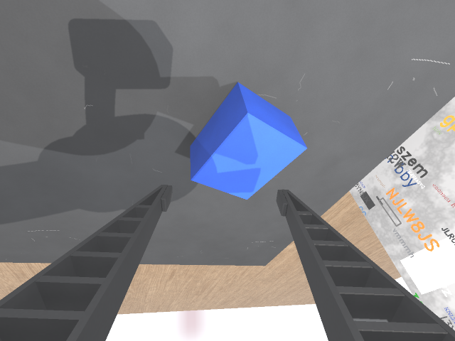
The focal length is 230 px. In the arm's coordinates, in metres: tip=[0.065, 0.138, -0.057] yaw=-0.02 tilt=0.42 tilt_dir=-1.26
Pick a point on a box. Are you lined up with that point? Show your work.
Box: at (244, 145)
Going straight down, the gripper lands at: (219, 156)
Offset right in the picture ≈ 0.015 m
Offset up in the picture ≈ 0.009 m
Picture right, in the arm's axes = (cos(yaw), sin(yaw)) = (cos(-0.02), sin(-0.02)) = (1.000, -0.020)
Picture up, in the arm's axes = (-sin(yaw), cos(yaw)) = (0.020, 1.000)
Move = offset right * picture right + offset up * picture up = 0.015 * (1.000, -0.020) + 0.009 * (0.020, 1.000) = (0.015, 0.009) m
New position = tip + move = (0.065, 0.138) + (0.015, 0.009) = (0.080, 0.147) m
Distance to move = sqrt(0.015^2 + 0.009^2) = 0.017 m
Lined up (within 0.02 m)? 0.017 < 0.02, so yes
